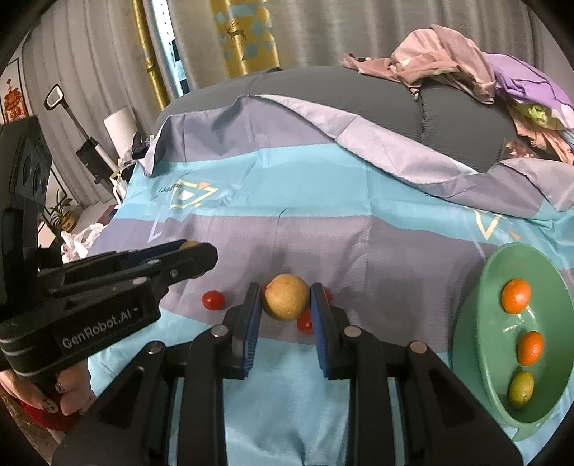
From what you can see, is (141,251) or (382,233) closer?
(141,251)

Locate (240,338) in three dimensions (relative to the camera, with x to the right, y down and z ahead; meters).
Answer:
(-0.018, 0.039, 0.075)

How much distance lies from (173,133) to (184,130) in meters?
0.04

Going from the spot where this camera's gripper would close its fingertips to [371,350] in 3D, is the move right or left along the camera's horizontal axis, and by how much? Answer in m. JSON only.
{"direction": "right", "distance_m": 0.028}

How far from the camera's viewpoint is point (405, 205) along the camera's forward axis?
298 millimetres

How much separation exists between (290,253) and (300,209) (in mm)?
74

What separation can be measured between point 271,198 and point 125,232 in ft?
1.14

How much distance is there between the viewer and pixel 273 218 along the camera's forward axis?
0.31m

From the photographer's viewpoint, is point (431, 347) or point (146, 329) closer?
point (431, 347)

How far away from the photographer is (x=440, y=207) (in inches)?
11.36

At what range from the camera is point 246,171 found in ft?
1.55

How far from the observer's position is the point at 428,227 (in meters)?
0.27

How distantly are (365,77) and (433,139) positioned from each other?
0.21 m

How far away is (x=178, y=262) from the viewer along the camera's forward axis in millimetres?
113

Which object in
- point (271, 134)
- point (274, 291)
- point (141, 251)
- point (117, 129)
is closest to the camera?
point (274, 291)

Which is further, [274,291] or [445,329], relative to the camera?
[445,329]

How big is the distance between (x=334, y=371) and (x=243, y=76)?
0.72 m

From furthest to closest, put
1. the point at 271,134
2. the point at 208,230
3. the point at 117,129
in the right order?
1. the point at 117,129
2. the point at 271,134
3. the point at 208,230

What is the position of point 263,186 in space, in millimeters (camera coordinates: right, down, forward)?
(-46, -92, 416)

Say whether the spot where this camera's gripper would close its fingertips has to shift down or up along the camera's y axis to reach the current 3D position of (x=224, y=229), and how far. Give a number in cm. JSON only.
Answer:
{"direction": "up", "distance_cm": 4.4}

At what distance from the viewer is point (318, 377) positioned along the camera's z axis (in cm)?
18.1

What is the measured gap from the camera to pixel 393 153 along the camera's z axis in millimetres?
367

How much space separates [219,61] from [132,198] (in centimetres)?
73.0

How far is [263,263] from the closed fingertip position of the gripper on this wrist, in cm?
16.2

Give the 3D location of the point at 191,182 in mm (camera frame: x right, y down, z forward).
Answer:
(-235, -125, 489)

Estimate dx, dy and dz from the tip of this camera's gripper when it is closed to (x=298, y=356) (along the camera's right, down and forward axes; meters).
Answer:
(0.010, 0.090, 0.074)

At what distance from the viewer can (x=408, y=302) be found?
20.3 cm
